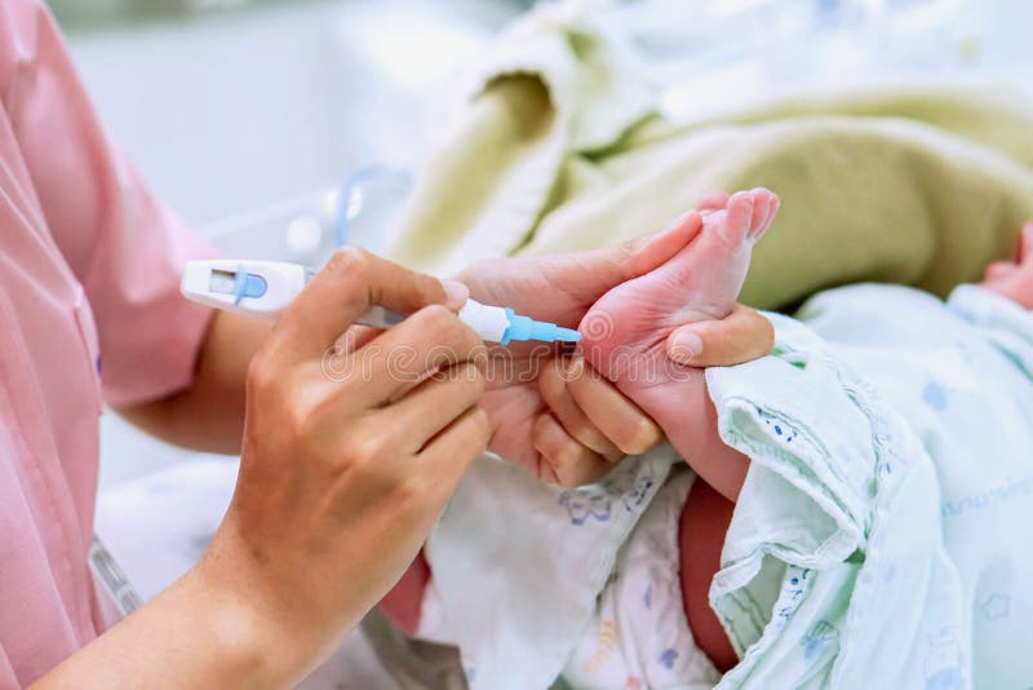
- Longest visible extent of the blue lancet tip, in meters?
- 0.021 m
